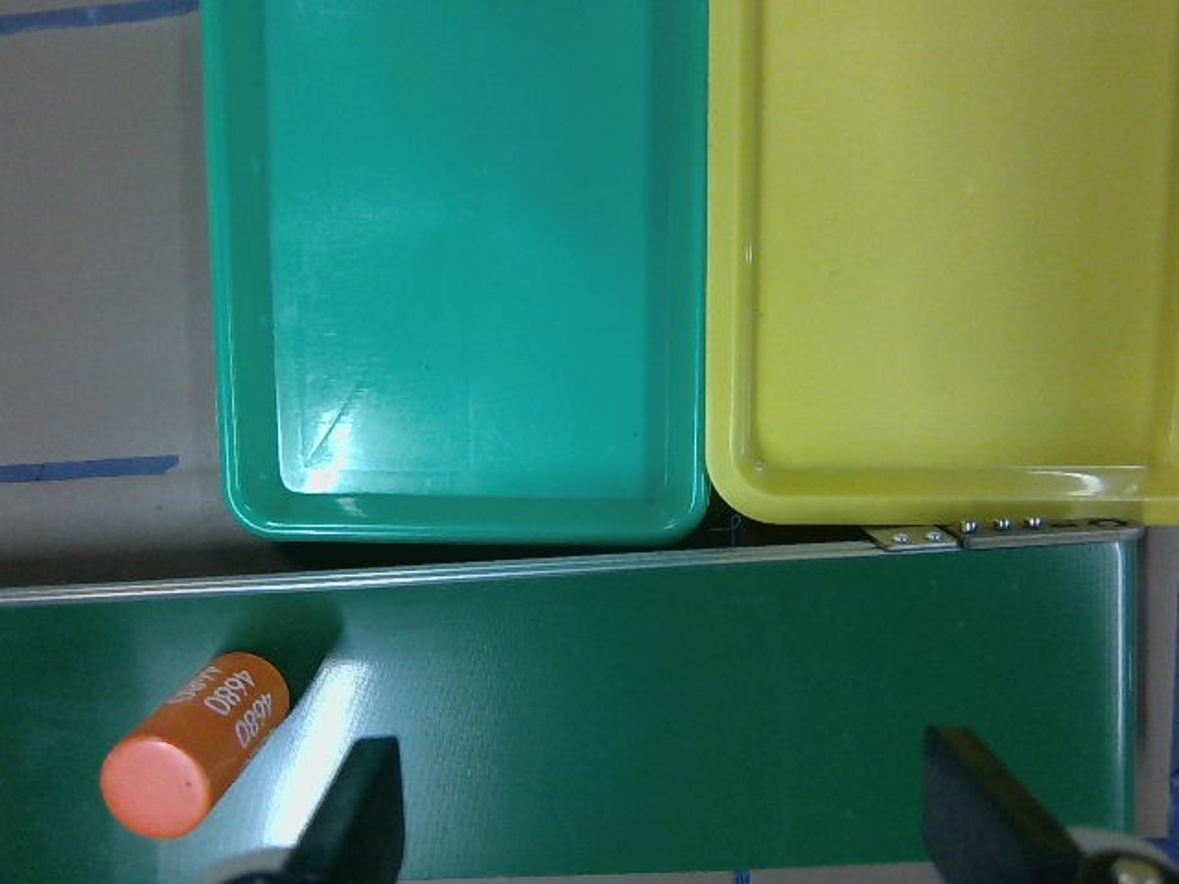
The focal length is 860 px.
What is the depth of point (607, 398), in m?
0.452
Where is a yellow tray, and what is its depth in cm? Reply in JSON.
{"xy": [944, 188], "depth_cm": 43.0}
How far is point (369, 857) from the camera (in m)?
0.125
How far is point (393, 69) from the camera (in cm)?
43.8
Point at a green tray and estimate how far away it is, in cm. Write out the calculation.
Location: (455, 185)
Endpoints: (214, 271), (702, 271)
Apparent size = 702 - 214 = 488 px
True size ~ 24.8 cm
Distance = focal length * true size / apparent size = 860 * 24.8 / 488 = 43.7 cm
